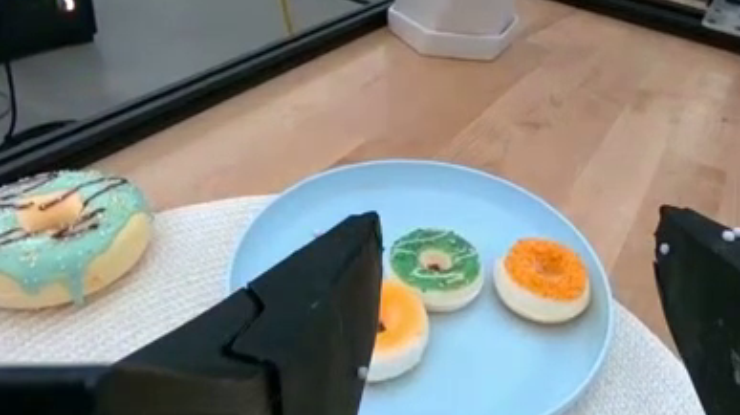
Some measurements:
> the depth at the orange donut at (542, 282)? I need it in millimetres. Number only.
309
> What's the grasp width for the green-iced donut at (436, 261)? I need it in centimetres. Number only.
4.9
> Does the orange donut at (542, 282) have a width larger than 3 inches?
no
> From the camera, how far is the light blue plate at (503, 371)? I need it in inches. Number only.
11.2
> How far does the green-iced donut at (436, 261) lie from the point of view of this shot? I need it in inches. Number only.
12.6
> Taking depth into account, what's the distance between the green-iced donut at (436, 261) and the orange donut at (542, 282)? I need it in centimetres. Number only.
5.4
